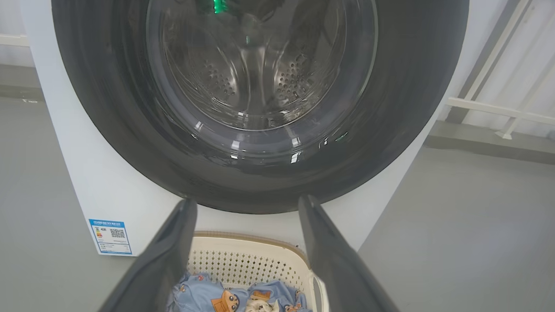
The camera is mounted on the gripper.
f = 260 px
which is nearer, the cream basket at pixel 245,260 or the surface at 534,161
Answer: The cream basket at pixel 245,260
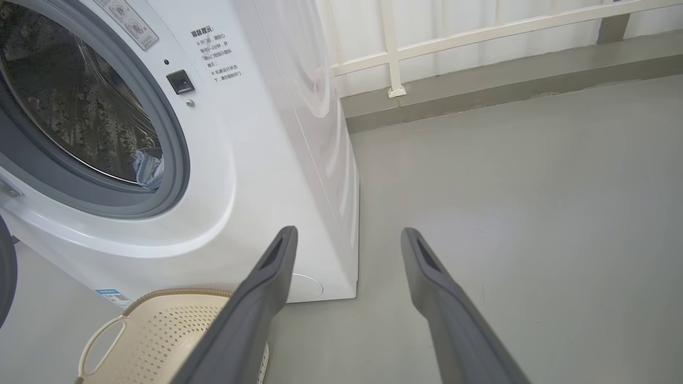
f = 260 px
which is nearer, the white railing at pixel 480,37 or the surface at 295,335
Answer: The surface at 295,335
